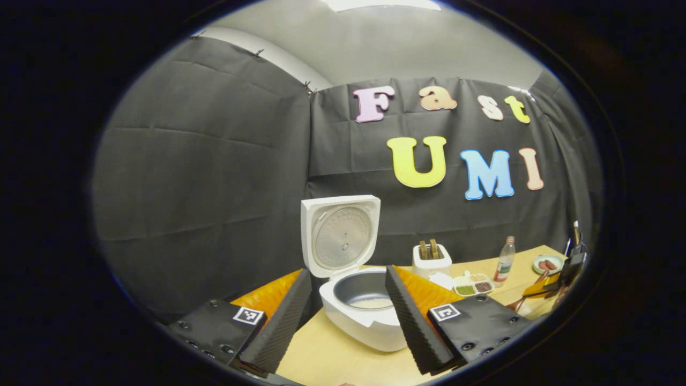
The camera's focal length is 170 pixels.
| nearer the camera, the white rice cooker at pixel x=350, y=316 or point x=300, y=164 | The white rice cooker at pixel x=350, y=316. |
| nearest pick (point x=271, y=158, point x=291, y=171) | Point x=271, y=158. |
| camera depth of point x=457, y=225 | 810 millimeters. |
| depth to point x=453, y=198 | 835 millimeters. |
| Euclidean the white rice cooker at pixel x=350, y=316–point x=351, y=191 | 806 millimeters. |
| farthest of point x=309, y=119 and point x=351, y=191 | Point x=309, y=119. |
